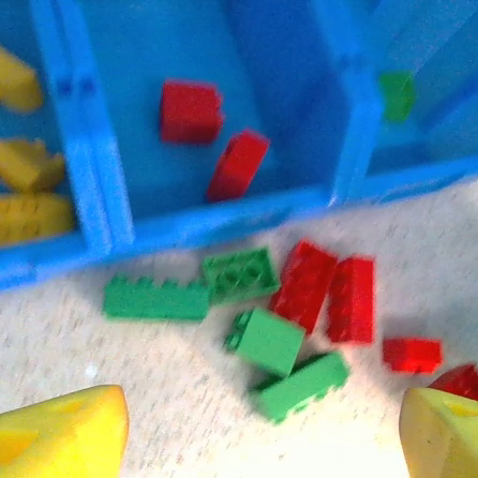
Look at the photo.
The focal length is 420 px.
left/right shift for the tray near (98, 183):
8 cm to the left
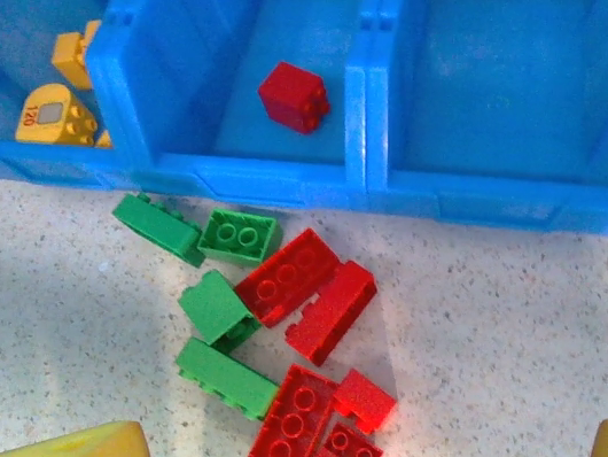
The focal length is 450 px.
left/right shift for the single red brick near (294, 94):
5 cm to the left
